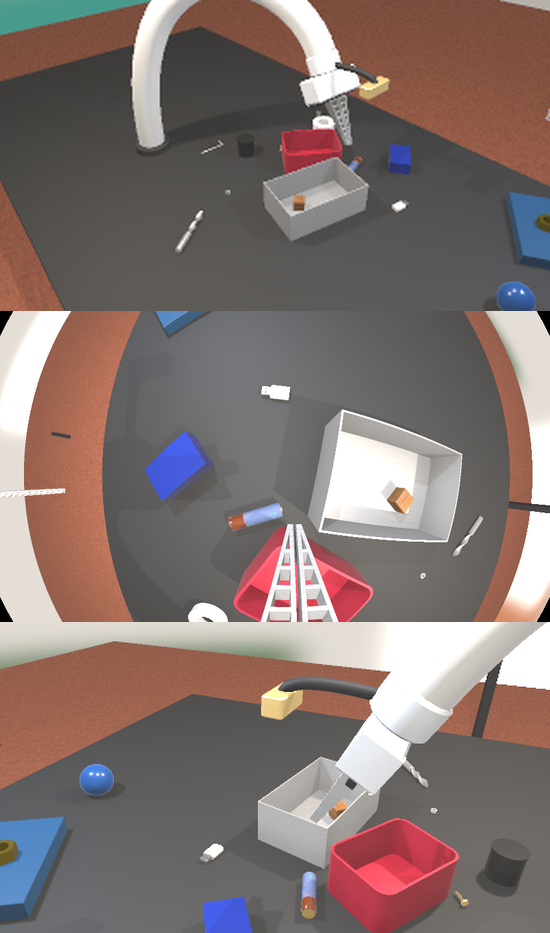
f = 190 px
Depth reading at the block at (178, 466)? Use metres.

0.21

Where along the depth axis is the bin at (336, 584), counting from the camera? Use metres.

0.22

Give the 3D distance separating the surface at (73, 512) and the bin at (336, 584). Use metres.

2.27

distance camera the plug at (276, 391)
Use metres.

0.23

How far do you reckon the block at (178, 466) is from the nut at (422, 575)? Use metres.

0.42

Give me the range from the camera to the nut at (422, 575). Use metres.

0.22

